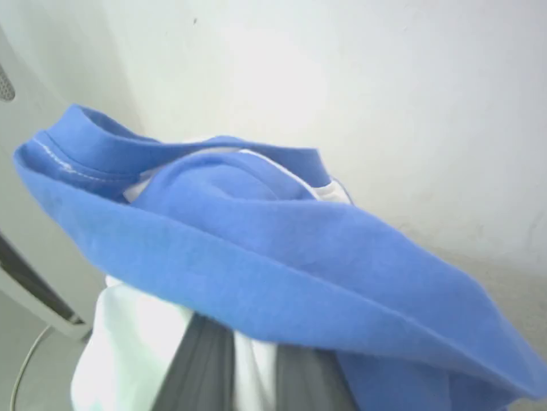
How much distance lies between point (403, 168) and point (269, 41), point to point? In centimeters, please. 27.1 centimeters
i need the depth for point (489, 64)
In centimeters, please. 31.4 centimeters
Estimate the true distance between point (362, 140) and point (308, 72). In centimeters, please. 12.8 centimeters
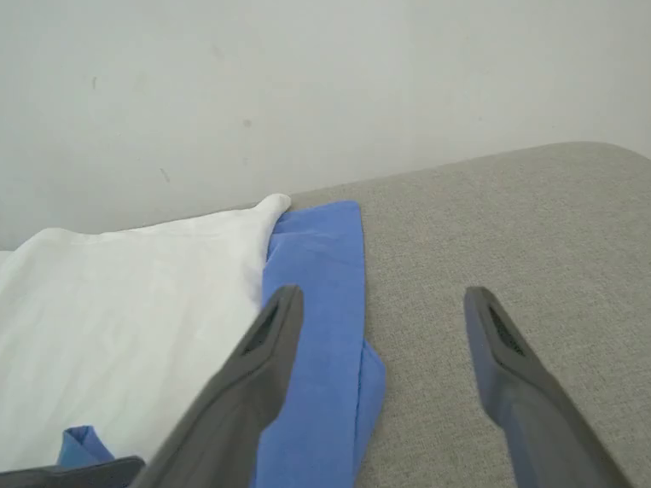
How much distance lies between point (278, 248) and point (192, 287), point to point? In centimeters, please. 7.3 centimeters
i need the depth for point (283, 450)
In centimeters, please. 19.4 centimeters
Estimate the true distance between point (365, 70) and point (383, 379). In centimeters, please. 43.2 centimeters
